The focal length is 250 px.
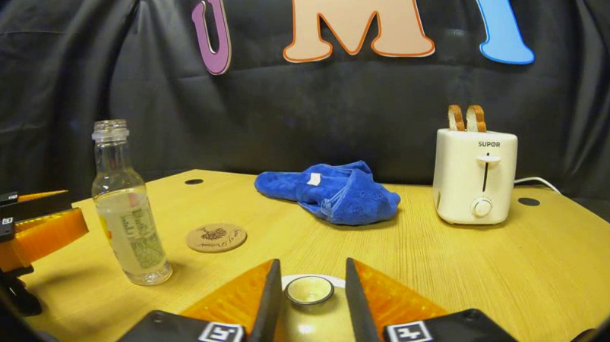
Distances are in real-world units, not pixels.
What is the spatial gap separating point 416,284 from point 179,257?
0.298 metres

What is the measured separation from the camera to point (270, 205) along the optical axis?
1.699 feet

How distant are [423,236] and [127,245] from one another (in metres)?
0.398

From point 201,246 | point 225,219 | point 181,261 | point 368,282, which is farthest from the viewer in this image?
point 225,219

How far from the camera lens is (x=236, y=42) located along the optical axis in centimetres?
59.5

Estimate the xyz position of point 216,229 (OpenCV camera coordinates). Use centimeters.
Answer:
(-14.4, 10.8, 36.6)

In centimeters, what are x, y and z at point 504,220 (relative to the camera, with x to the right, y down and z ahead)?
(34.4, 10.5, 31.4)

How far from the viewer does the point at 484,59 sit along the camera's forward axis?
0.417m

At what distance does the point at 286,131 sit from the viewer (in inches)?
26.10

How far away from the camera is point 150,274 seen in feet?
0.671

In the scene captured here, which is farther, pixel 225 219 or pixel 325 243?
pixel 225 219

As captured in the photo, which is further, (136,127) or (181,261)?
(136,127)

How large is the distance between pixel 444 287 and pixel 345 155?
478mm

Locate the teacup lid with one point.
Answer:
(309, 318)

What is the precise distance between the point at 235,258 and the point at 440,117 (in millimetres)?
557

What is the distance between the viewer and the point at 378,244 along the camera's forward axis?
0.333 m

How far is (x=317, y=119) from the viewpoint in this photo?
2.045 feet

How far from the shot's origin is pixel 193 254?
294 mm
